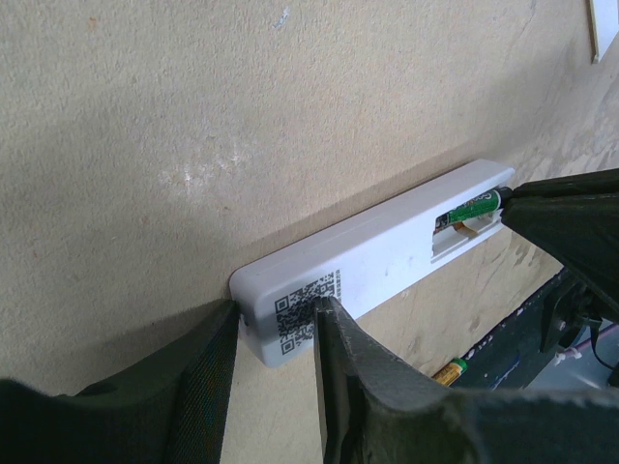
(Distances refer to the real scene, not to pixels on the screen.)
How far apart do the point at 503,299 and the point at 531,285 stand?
0.048m

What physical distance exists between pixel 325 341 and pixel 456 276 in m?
0.163

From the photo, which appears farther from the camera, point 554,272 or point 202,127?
point 554,272

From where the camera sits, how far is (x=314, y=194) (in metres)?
0.158

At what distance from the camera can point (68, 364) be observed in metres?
0.120

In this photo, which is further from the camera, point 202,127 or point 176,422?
point 202,127

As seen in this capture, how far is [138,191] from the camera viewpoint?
11.6 cm

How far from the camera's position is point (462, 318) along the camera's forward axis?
0.936ft

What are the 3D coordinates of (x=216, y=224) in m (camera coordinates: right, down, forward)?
(-0.031, -0.002, 0.135)

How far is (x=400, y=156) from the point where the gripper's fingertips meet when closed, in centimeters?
8.4

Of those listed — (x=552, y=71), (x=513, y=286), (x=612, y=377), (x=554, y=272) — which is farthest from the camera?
(x=612, y=377)

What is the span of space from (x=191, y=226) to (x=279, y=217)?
34 millimetres

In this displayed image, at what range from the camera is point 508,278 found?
1.021ft

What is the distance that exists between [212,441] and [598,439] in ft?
0.279

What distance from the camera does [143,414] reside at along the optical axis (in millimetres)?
53

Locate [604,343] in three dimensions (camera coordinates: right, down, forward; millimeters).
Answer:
(434, 164, 610)

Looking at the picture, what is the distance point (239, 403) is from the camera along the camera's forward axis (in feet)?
0.570

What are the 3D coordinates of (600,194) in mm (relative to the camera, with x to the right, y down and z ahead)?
(117, -15, 168)

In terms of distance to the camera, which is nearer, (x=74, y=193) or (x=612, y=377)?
(x=74, y=193)

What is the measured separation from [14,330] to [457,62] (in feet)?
0.626

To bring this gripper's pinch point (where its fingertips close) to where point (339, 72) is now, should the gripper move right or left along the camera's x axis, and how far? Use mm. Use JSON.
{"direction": "right", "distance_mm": 21}

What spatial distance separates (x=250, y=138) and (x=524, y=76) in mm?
170

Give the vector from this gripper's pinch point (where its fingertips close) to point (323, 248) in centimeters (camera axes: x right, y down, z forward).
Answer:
(1.5, -1.9, 0.4)

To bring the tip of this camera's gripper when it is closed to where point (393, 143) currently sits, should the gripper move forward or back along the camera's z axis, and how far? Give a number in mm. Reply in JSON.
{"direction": "forward", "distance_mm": 27}

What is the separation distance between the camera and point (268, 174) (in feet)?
0.463

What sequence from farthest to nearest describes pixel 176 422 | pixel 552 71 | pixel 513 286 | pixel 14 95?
pixel 513 286 → pixel 552 71 → pixel 14 95 → pixel 176 422

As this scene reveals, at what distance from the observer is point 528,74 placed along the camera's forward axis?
22.4 cm
